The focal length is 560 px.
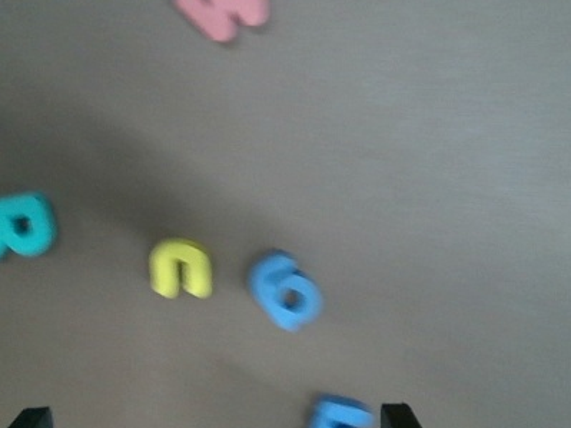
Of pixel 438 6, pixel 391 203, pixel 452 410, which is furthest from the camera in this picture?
pixel 452 410

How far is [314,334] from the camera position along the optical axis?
262 millimetres

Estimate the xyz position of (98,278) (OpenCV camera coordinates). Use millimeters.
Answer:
(-86, 29, 248)

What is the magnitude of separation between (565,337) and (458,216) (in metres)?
0.08

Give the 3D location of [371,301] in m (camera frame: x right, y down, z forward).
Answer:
(0.039, 0.040, 0.259)

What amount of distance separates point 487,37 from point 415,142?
0.05 meters

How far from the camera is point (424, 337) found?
266 mm

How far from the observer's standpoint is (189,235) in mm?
245

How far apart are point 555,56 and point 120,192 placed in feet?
0.63

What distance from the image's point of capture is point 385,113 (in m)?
0.24

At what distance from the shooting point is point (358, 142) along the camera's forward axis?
0.24 meters

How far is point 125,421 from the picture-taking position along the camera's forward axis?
26.9cm

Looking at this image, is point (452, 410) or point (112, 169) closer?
point (112, 169)

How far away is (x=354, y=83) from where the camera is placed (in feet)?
0.76

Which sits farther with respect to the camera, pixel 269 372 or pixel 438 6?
pixel 269 372

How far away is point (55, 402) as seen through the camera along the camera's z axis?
0.867 feet

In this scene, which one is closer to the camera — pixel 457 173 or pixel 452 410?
pixel 457 173

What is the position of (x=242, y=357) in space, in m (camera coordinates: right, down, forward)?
(-0.021, 0.068, 0.263)

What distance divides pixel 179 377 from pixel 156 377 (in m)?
0.01

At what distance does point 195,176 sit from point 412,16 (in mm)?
112

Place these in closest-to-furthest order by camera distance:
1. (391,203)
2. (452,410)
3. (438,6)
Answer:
(438,6)
(391,203)
(452,410)

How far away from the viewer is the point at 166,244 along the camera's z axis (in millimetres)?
241

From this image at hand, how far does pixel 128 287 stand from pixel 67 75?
0.10 m
